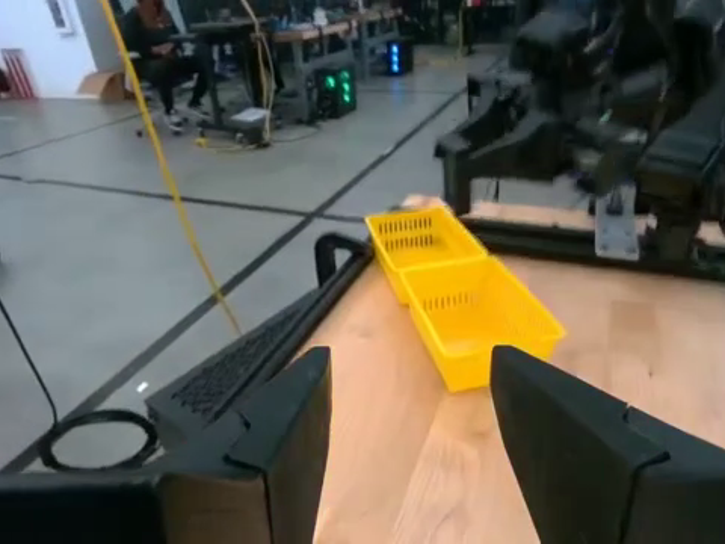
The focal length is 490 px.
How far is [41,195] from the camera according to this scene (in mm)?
3553

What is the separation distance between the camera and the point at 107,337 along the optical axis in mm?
2009

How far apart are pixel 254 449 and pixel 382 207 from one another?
9.686ft

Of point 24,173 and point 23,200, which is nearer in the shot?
point 23,200

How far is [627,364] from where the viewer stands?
46.6 cm

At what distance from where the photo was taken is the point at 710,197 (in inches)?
20.58

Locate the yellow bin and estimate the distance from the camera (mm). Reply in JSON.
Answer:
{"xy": [468, 307], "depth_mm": 563}

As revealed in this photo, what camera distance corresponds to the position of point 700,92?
0.422 m

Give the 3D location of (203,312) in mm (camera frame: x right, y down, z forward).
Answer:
(-695, 175, 2132)

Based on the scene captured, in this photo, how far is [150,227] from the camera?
295.8 centimetres

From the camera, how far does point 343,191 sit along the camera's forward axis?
325.1 centimetres

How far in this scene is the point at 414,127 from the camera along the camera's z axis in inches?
176.60

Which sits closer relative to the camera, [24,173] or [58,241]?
[58,241]

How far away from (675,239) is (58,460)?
1.650m

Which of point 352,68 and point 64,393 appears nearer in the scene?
point 64,393

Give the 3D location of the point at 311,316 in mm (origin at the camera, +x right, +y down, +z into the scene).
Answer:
(-57, 50, 547)

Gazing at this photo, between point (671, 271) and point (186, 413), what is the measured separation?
574mm

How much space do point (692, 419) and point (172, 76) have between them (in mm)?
5120
